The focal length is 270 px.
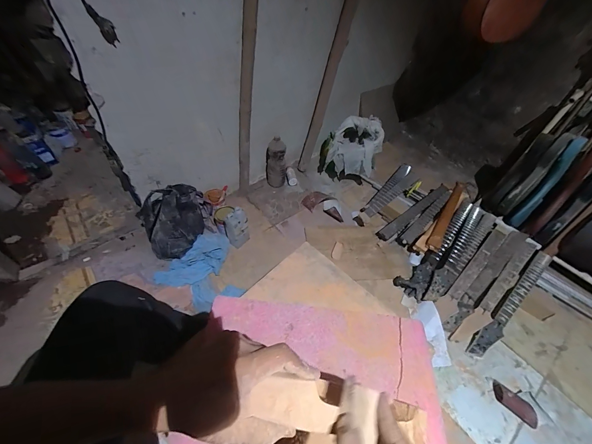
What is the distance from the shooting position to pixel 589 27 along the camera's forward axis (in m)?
1.111

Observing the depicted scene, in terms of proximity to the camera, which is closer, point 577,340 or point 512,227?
point 577,340

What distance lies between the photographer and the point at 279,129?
4.811ft

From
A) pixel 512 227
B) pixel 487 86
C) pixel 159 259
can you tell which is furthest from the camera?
pixel 487 86

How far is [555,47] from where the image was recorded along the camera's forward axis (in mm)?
1225

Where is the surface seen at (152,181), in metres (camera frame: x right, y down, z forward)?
(-0.633, -0.179, 1.177)

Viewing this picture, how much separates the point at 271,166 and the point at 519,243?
1302 millimetres

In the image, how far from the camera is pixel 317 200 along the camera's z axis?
1.481 metres

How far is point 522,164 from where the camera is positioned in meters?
1.349

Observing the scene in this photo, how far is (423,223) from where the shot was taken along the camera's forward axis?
4.469 ft

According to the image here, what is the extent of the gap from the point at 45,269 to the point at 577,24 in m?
2.459

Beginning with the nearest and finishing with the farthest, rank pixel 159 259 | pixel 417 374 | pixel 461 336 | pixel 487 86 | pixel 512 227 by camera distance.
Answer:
pixel 417 374, pixel 461 336, pixel 159 259, pixel 512 227, pixel 487 86

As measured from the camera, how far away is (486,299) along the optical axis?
1107 mm

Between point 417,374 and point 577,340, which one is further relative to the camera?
point 577,340

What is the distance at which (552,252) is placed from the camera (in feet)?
4.092

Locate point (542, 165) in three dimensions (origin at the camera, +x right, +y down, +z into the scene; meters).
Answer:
(1.102, -0.255, 1.195)

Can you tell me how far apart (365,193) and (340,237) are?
1.259 ft

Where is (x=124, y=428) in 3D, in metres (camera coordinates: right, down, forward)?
(-0.158, 0.190, 0.246)

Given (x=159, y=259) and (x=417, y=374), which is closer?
(x=417, y=374)

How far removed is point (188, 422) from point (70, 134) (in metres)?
2.106

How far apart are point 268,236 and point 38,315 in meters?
0.965

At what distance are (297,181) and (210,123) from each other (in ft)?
1.890

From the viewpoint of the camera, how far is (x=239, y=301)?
693mm
